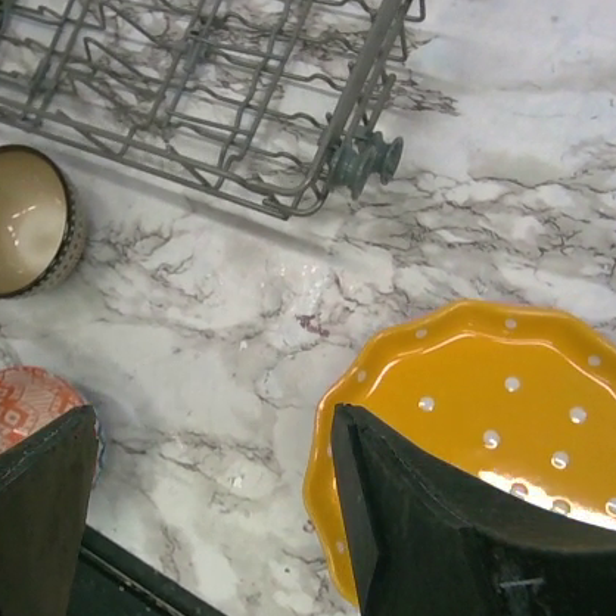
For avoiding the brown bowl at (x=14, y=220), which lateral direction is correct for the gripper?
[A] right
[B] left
A

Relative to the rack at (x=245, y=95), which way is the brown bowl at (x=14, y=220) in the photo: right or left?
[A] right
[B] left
B

